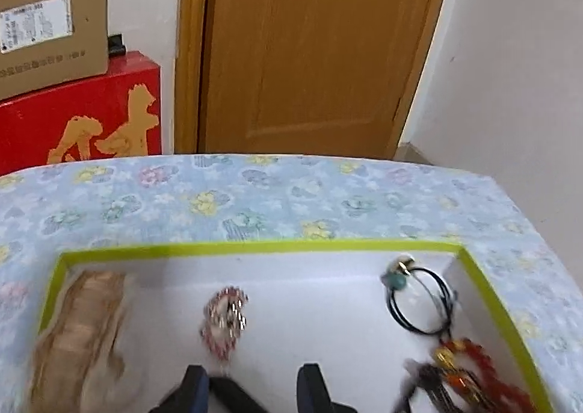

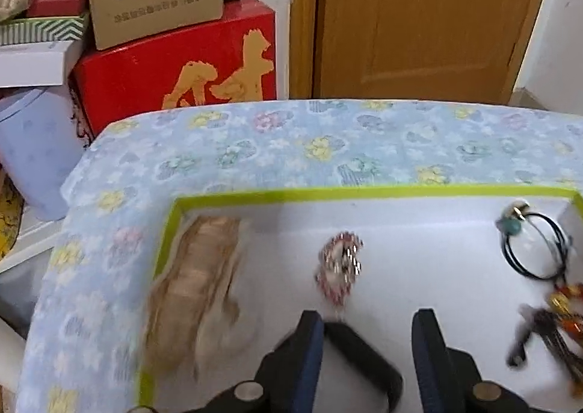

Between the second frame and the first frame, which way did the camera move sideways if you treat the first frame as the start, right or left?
Left
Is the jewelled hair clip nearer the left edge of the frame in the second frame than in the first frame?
No
